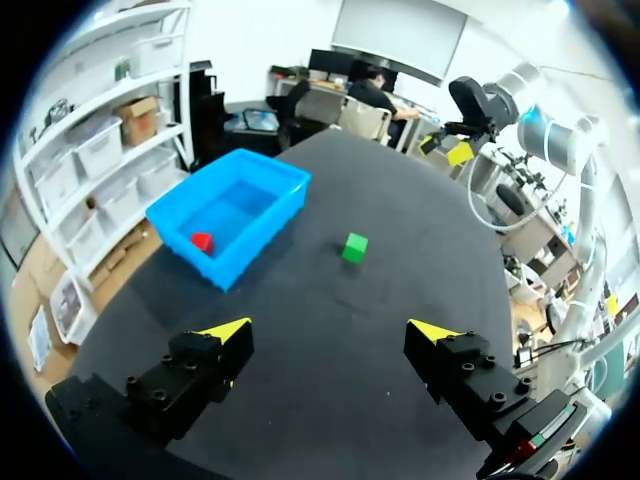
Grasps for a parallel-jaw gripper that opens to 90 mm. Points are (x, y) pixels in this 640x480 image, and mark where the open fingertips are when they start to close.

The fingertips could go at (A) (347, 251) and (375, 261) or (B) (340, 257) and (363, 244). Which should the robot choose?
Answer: B

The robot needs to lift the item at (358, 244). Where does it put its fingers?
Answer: [[338, 245], [367, 256]]

